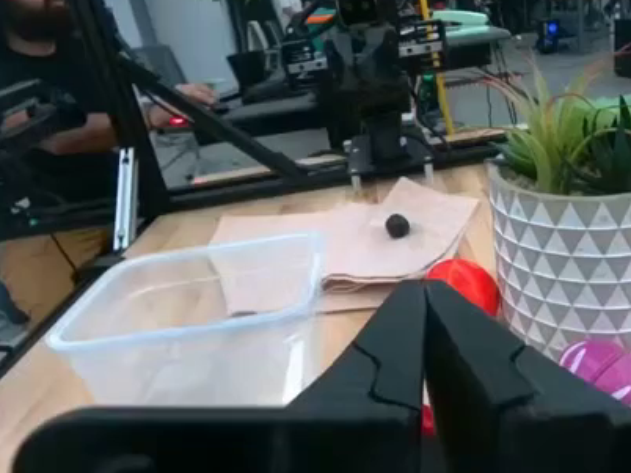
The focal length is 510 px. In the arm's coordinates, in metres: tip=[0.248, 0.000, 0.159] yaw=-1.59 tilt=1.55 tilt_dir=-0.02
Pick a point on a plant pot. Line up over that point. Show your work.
Plant pot: pixel (597, 255)
Where the gripper would land: below the picture
Error right in the picture ≈ 0.102 m
Error up in the picture ≈ 0.168 m
Picture right, in the arm's axes = (cos(yaw), sin(yaw)) = (cos(-1.59), sin(-1.59)) = (-0.019, -1.000)
Picture up, in the arm's axes = (-sin(yaw), cos(yaw)) = (1.000, -0.019)
Move = error right × picture right + error up × picture up = 0.102 × (-0.019, -1.000) + 0.168 × (1.000, -0.019) = (0.166, -0.105) m
New position = tip + move = (0.248, 0.000) + (0.166, -0.105) = (0.414, -0.105) m
Length of the move = √(0.166² + (-0.105)²) = 0.196 m
Lined up already (within 0.02 m)? 0.196 ≥ 0.02, so no
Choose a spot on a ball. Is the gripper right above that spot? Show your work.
Ball: pixel (597, 360)
Where the gripper would land: below the picture
Error right in the picture ≈ 0.089 m
Error up in the picture ≈ 0.138 m
Picture right, in the arm's axes = (cos(yaw), sin(yaw)) = (cos(-1.59), sin(-1.59)) = (-0.019, -1.000)
Picture up, in the arm's axes = (-sin(yaw), cos(yaw)) = (1.000, -0.019)
Move = error right × picture right + error up × picture up = 0.089 × (-0.019, -1.000) + 0.138 × (1.000, -0.019) = (0.136, -0.092) m
New position = tip + move = (0.248, 0.000) + (0.136, -0.092) = (0.384, -0.092) m
Length of the move = √(0.136² + (-0.092)²) = 0.164 m
Lined up (within 0.02 m)? 0.164 ≥ 0.02, so no
